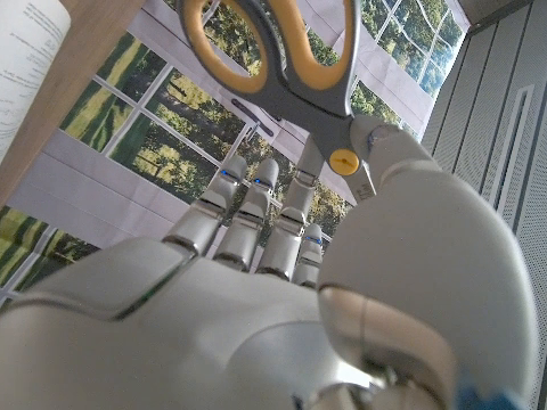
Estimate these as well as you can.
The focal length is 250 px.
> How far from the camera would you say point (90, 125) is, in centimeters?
56.7cm
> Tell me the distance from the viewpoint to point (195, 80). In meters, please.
0.632m
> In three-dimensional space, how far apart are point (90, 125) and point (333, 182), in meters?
0.559m
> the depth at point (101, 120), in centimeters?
57.3cm
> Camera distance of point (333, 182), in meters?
0.718m
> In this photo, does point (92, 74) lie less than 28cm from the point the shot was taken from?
no
